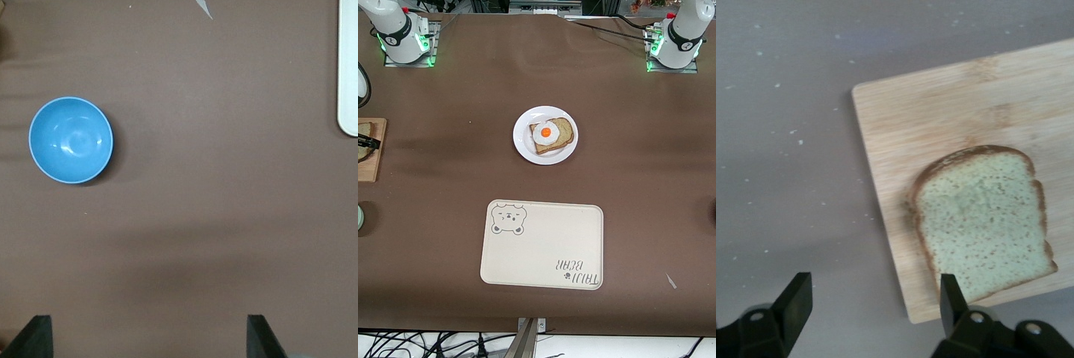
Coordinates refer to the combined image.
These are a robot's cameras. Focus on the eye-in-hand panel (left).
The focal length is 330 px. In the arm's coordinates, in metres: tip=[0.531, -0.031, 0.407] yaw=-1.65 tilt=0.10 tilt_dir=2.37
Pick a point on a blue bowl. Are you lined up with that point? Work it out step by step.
Blue bowl: at (71, 140)
Spot straight below the gripper: (181, 194)
Gap right in the image: about -0.181 m
Gap up in the image: about 0.095 m
Image right, in the arm's axes = (cos(yaw), sin(yaw)) = (cos(-1.65), sin(-1.65)) = (-0.079, -0.997)
Image up, in the arm's axes = (-sin(yaw), cos(yaw)) = (0.997, -0.079)
Move = gap right * image right + gap up * image up = -0.181 * (-0.079, -0.997) + 0.095 * (0.997, -0.079) = (0.109, 0.173) m
Target = tip + move = (0.531, -0.031) + (0.109, 0.173) = (0.640, 0.142) m
Length of the move = sqrt(0.109^2 + 0.173^2) = 0.204 m
Lined up (within 0.02 m)? 0.204 >= 0.02, so no
